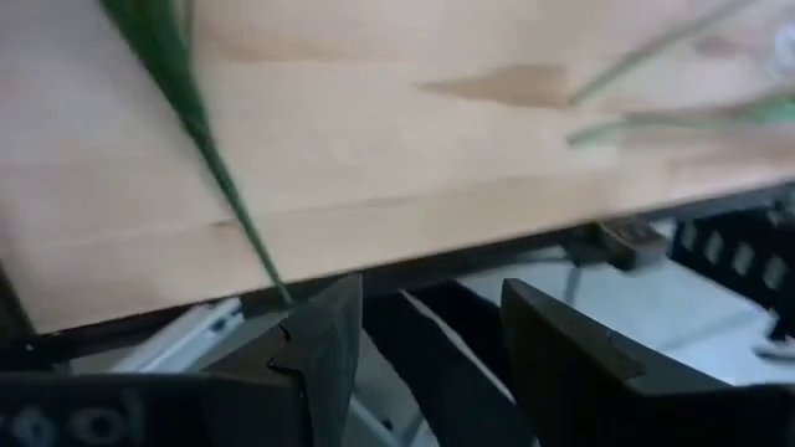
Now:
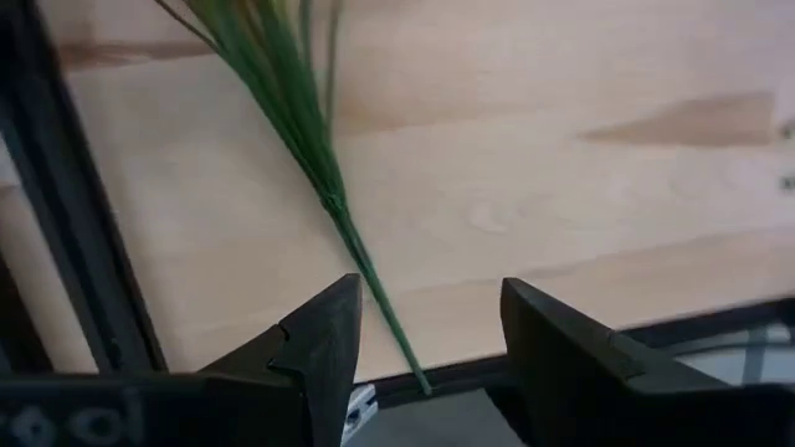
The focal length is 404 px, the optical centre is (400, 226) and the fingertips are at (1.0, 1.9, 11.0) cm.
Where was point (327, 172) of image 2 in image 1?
[189, 99]
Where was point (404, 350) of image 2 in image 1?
[267, 267]
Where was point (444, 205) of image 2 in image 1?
[303, 137]
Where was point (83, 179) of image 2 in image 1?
out of view
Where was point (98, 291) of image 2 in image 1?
out of view
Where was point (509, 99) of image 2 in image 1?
[362, 47]
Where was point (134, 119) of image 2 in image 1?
out of view
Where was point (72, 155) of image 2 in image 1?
out of view
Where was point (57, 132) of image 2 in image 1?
out of view
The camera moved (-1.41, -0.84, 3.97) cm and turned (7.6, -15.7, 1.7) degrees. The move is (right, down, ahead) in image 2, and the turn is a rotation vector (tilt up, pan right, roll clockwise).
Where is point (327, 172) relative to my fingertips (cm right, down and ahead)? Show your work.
In image 1: (189, 99)
Lens distortion: small, but the parallax is too slight for a reliable depth
Depth by eye ≈ 19.7 cm
Right of the camera = (x − centre x) × depth ÷ focal length = (327 − 400) × 19.7 ÷ 404 = -3.6 cm
Down from the camera = (y − centre y) × depth ÷ focal length = (172 − 226) × 19.7 ÷ 404 = -2.6 cm
Offset = (right, down, depth) − fingertips = (-3.6, -2.6, 19.7) − (1.0, 1.9, 11.0) = (-4.6, -4.5, 8.7) cm
Between the fingers? no
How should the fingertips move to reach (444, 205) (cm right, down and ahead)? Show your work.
In image 1: (303, 137)
Lens distortion: small
Without the rotation = (303, 137) rotated by (-7.6, 15.7, -1.7) degrees = (415, 195)
Parallax in x = 415 − 444 = -29 px
Pixels from centre = 415 − 400 = 15 px
Depth = (focal length × move right − pixels from centre × move ahead) ÷ parallax = (404 × (-1.41) − 15 × 3.97) ÷ (-29) = (-569.64 − 59.55) ÷ (-29) = -629.19 ÷ (-29) = 21.7 cm
Right of the camera = (x − centre x) × depth ÷ focal length = (444 − 400) × 21.7 ÷ 404 = 2.4 cm
Down from the camera = (y − centre y) × depth ÷ focal length = (205 − 226) × 21.7 ÷ 404 = -1.1 cm
Offset = (right, down, depth) − fingertips = (2.4, -1.1, 21.7) − (1.0, 1.9, 11.0) = (1.4, -3.0, 10.7) cm
Between the fingers? no
